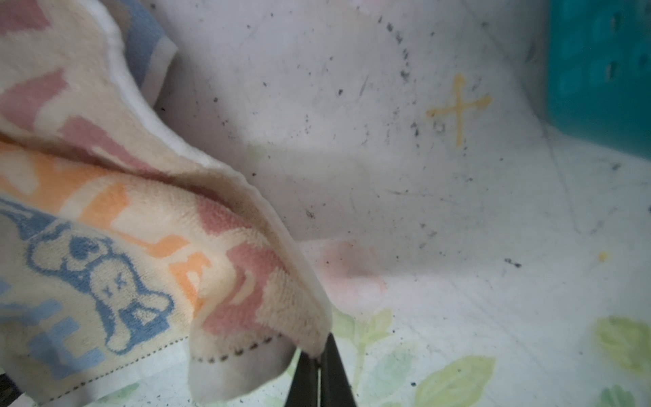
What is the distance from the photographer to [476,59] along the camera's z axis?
93mm

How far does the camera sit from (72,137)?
0.295ft

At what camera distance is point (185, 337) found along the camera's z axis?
138 mm

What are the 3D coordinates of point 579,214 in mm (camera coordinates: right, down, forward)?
(118, -1, 103)

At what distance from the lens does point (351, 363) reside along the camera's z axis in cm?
13.5

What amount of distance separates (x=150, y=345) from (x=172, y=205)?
10.7 cm

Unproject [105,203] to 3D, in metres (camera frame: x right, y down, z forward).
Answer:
(-0.083, -0.005, 0.089)

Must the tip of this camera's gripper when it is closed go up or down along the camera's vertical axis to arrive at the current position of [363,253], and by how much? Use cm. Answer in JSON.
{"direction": "up", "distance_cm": 3.2}

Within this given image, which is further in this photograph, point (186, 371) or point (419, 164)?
point (186, 371)

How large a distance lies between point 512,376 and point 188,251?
0.602ft

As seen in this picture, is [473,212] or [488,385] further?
[488,385]

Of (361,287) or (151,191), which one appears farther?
(361,287)

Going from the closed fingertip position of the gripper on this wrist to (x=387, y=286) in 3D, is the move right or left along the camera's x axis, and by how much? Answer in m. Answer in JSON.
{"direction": "right", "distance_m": 0.037}

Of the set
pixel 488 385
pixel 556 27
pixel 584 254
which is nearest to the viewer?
pixel 556 27

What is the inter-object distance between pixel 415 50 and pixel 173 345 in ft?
0.641

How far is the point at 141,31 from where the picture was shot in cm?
9.0

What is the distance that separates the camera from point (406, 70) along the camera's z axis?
0.317 feet

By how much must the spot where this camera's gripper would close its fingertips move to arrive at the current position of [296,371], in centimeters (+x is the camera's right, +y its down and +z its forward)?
(-0.6, -0.5, -2.3)

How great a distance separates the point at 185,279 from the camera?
0.125 m

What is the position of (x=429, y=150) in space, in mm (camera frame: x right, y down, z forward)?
(50, -28, 103)

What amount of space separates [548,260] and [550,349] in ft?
0.160

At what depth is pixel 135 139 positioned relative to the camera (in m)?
0.090

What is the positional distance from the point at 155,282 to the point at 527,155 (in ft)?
0.643

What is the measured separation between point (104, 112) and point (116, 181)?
2.5 cm

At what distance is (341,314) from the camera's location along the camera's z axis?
0.419ft

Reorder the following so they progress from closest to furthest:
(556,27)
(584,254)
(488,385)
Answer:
(556,27) < (584,254) < (488,385)

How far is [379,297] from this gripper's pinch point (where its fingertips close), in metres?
0.045
